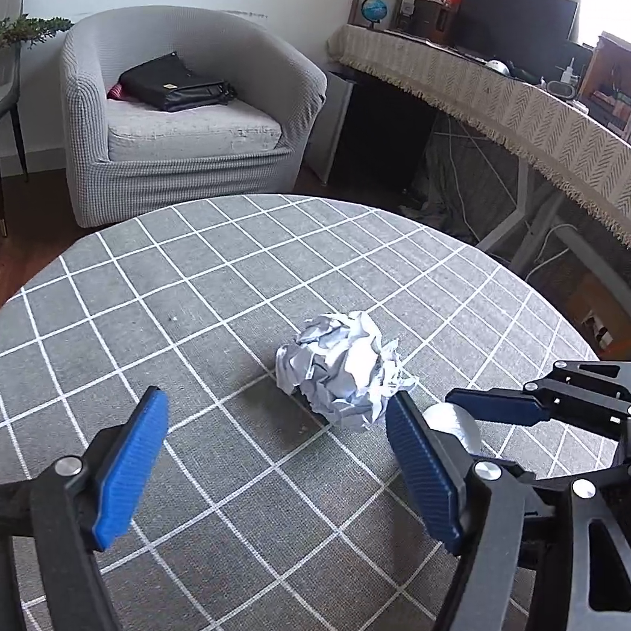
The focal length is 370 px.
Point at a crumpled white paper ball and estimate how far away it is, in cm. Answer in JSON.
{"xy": [348, 368], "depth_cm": 15.7}
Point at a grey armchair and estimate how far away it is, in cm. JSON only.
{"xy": [181, 109], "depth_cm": 93.5}
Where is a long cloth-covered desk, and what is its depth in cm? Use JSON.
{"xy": [549, 120], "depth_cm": 59.5}
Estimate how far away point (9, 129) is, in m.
1.097
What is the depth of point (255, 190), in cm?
106.6
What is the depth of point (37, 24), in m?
0.751
